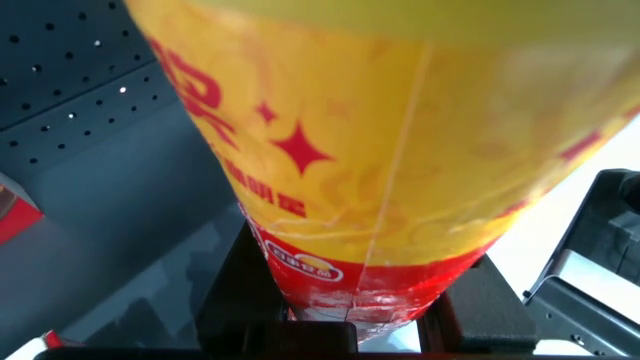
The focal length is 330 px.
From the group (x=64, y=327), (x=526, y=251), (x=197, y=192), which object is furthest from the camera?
(x=526, y=251)

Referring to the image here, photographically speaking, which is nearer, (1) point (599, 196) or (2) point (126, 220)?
(2) point (126, 220)

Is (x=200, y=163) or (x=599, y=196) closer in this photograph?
(x=200, y=163)

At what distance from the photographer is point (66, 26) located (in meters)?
0.255

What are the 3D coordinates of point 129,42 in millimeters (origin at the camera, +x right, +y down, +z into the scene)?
(-174, -131, 296)

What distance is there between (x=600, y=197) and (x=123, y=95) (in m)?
0.610

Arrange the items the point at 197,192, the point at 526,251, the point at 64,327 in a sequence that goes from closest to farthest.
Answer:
the point at 64,327, the point at 197,192, the point at 526,251

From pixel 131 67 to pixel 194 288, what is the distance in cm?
21.8

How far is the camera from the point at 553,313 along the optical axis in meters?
0.382

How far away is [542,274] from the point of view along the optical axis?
1.337 feet

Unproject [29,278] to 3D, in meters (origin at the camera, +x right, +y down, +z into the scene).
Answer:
(-0.221, 0.071, 0.246)

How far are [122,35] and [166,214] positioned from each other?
0.165 meters

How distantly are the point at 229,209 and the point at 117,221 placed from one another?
0.094 metres

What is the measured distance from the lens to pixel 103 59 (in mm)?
290

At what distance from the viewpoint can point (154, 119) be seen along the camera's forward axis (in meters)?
0.347

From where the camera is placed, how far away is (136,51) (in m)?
0.306

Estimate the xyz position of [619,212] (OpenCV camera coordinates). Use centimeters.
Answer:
(40.1, 3.7, 43.4)

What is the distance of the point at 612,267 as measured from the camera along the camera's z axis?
1.279ft

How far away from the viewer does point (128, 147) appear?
0.323 m

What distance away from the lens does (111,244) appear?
268 mm

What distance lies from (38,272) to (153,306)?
0.093 metres

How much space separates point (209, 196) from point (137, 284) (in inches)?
3.64
